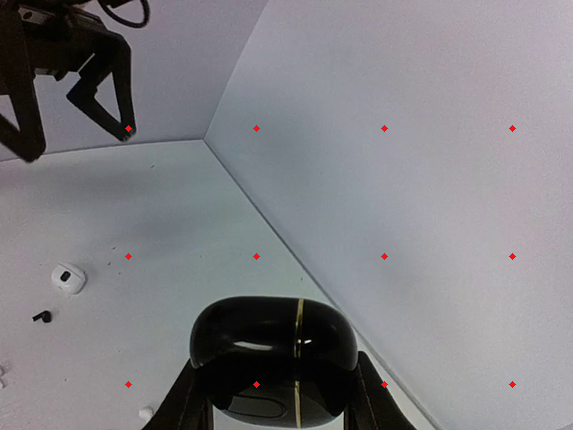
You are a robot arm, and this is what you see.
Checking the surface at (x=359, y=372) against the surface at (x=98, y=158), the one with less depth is the surface at (x=359, y=372).
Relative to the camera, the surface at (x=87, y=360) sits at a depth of 34.5cm.
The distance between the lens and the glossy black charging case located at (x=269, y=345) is 6.7cm.
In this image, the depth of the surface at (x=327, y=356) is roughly 6.6cm.
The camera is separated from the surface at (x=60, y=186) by 51.0cm.
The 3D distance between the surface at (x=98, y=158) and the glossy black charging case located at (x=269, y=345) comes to 70.4cm.
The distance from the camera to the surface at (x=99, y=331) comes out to 38.4cm.
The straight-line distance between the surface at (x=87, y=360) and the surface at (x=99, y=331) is 5.1cm.
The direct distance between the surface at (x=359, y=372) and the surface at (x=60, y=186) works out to 64.6cm.
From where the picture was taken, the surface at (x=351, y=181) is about 59.2cm away.
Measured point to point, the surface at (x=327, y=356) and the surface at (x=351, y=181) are 55.0cm apart.
